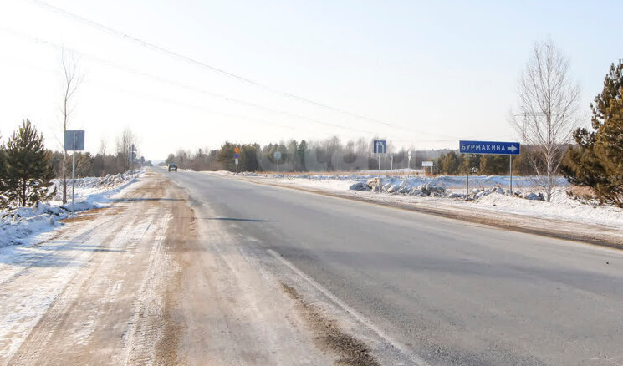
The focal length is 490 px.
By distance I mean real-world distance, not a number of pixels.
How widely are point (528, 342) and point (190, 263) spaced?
225 inches

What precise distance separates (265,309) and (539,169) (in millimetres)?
26316

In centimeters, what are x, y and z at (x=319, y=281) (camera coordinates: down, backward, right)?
(138, -692, 11)

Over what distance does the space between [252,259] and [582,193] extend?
2105 centimetres

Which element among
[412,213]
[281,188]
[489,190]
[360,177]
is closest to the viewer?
[412,213]

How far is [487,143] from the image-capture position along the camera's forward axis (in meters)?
25.8

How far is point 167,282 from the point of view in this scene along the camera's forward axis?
23.1 ft

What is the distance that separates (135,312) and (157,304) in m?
0.34

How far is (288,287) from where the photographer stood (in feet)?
21.7

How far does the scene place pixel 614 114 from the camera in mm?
19113

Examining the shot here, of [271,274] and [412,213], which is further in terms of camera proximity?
[412,213]

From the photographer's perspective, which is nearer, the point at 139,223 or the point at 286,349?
the point at 286,349

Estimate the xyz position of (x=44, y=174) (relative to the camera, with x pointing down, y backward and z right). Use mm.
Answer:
(-681, -40820, -21019)

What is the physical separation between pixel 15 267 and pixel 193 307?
13.1 feet

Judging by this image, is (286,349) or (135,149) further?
(135,149)

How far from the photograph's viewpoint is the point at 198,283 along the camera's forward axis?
693cm

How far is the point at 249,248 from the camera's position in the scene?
991 cm

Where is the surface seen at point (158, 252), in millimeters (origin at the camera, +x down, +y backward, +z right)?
(1325, -9588, -2877)

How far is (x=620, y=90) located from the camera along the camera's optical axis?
796 inches

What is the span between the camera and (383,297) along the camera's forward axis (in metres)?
5.95

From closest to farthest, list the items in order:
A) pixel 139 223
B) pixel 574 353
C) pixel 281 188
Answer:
pixel 574 353 < pixel 139 223 < pixel 281 188

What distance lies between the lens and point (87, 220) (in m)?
16.0

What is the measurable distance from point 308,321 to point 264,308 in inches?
27.5
